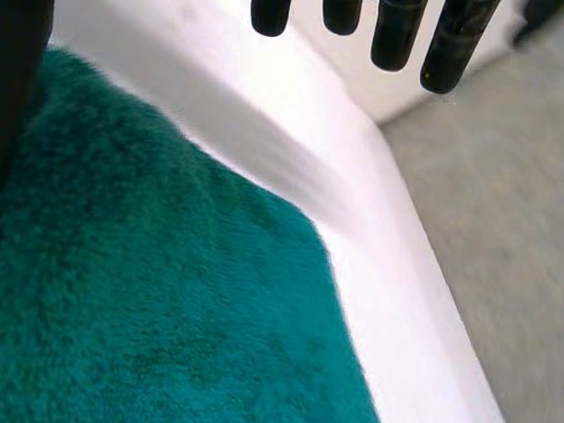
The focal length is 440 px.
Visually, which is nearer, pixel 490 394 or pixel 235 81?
pixel 235 81

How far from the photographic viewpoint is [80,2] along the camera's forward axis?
265mm

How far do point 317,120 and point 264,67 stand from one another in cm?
10.6

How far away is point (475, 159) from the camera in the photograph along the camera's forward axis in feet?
2.631

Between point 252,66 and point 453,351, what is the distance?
1.400 feet

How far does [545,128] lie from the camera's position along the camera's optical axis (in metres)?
0.747

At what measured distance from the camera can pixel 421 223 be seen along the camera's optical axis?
0.813 m

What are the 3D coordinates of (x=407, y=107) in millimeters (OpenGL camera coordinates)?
(253, 212, -904)

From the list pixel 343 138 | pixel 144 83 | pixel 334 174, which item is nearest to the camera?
pixel 144 83

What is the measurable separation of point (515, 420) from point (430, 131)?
1.667 feet

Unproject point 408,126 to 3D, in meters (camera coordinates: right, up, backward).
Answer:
(0.258, 0.176, -0.919)

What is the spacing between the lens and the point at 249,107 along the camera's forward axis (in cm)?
39.7

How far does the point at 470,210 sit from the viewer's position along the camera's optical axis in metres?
0.772

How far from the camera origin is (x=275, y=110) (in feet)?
1.464

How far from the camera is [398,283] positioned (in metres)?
0.511

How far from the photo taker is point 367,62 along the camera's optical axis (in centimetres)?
78.6

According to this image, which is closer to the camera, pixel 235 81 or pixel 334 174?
pixel 235 81

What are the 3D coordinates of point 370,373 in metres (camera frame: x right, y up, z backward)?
(0.067, -0.123, -0.347)

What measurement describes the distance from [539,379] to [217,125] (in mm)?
573

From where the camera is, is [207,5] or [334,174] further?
[334,174]

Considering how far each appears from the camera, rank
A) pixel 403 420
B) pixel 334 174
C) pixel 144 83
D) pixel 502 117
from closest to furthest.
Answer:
pixel 144 83
pixel 403 420
pixel 334 174
pixel 502 117

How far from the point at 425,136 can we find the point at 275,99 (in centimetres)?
51.2

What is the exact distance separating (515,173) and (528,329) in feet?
0.828
